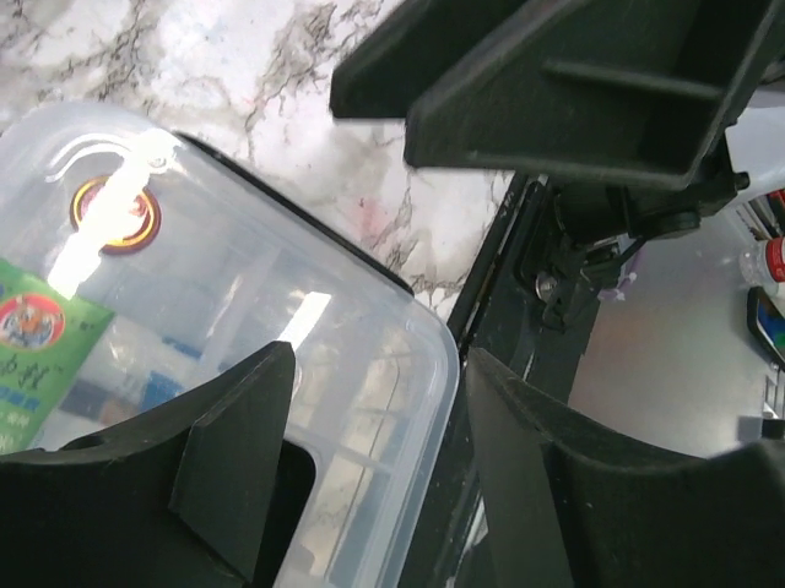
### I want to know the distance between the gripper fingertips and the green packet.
8.9 cm

